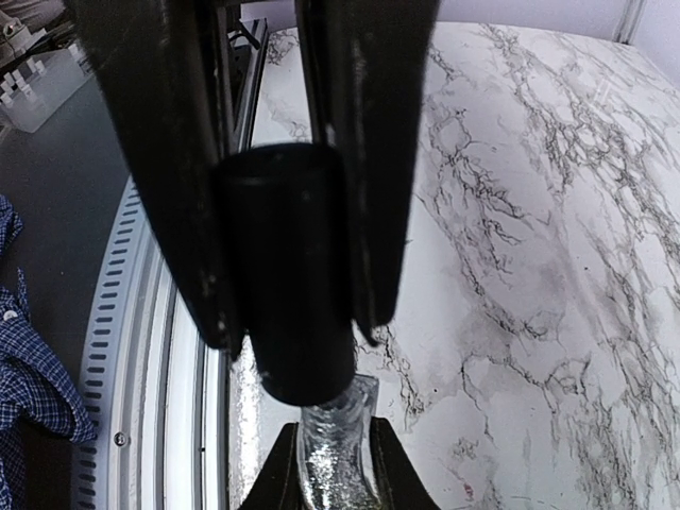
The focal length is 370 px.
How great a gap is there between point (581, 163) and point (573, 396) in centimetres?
23.6

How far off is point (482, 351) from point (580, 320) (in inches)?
3.36

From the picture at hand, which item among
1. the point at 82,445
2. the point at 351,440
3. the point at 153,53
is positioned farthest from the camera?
the point at 82,445

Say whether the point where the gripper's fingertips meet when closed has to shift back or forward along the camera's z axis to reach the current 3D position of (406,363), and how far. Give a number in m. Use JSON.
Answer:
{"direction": "forward", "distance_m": 0.131}

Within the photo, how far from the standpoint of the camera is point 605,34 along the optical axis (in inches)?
20.33

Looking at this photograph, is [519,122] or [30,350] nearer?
[30,350]

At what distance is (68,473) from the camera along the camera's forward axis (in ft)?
0.633

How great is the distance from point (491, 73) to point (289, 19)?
1.109 feet

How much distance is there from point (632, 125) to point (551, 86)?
0.121 metres

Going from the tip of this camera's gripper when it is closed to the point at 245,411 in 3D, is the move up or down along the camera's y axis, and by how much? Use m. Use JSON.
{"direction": "down", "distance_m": 0.050}

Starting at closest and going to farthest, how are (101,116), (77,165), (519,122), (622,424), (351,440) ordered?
(351,440) → (622,424) → (519,122) → (77,165) → (101,116)

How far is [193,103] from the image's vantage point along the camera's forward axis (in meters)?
0.032

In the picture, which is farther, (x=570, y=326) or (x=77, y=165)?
(x=77, y=165)

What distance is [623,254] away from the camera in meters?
0.249

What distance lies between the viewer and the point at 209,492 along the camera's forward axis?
19.0cm

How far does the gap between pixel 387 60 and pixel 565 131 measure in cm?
41.0

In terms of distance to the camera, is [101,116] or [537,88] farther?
[101,116]

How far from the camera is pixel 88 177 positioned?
1.168 feet

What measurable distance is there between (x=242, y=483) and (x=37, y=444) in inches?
7.33

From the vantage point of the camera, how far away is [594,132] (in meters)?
0.331

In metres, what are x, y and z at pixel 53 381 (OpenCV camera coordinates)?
(-0.181, 0.084, 0.181)

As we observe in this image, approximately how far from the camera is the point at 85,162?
37.5cm

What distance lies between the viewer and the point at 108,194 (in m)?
0.336

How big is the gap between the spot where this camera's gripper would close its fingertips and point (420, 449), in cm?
13.2

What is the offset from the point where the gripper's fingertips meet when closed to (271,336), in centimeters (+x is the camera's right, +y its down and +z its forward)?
(-0.9, -4.1, -4.8)

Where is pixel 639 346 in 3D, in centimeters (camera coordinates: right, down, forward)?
(23.7, 7.3, 20.7)

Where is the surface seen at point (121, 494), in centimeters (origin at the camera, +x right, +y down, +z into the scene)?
(-14.5, 16.7, 18.7)
